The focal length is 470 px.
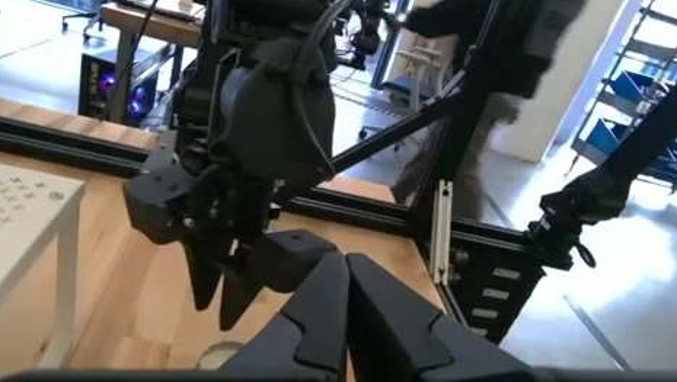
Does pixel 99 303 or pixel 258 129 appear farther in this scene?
pixel 99 303

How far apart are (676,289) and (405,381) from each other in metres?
3.82

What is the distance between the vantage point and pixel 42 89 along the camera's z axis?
304.7cm

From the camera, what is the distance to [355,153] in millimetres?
704

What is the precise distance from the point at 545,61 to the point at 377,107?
3.11 m

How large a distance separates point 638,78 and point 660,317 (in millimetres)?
2865

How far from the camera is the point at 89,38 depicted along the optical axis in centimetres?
428.5

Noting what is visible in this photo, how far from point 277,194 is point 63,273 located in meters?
0.38

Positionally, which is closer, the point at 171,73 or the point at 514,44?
the point at 514,44

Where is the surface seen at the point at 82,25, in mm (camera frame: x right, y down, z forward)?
(-2586, -1669, 4563)

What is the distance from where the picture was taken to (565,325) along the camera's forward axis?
2381mm

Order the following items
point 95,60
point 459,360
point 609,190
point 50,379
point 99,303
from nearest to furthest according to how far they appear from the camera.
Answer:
point 50,379 → point 459,360 → point 99,303 → point 609,190 → point 95,60

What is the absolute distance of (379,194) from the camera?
89.4 cm

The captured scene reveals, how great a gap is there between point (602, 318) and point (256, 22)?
275.7 cm

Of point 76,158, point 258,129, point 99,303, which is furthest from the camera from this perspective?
point 76,158

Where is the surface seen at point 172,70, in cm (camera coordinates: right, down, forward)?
(-108.6, -78.4, 300.8)

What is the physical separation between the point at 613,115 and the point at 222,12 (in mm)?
5327

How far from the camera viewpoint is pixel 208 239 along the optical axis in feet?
1.11

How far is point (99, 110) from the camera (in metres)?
2.47

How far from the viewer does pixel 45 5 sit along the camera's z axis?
4.39 metres

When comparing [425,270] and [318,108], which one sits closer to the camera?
[318,108]

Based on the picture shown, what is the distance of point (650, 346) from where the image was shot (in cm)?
243.7

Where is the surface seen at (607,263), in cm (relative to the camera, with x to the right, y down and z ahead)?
(177.2, 47.7, 322.6)
